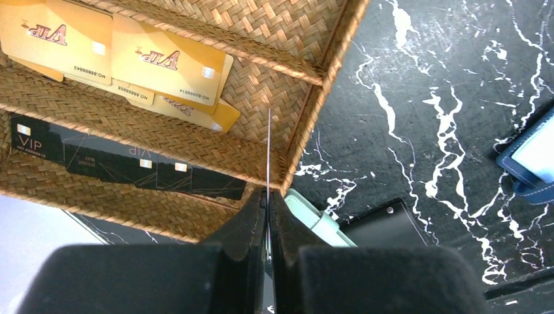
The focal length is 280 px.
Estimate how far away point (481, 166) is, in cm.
26.9
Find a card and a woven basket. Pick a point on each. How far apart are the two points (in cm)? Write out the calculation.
Card: pixel (164, 62), depth ≈ 22.2 cm
Woven basket: pixel (285, 37), depth ≈ 21.8 cm
Offset across the image ≈ 9.7 cm
Depth offset = 22.2 − 21.8 = 0.4 cm
Distance = √(offset across the image² + depth offset²) = √(9.7² + 0.4²) = 9.7 cm
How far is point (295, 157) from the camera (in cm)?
20.1
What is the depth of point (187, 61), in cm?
22.2
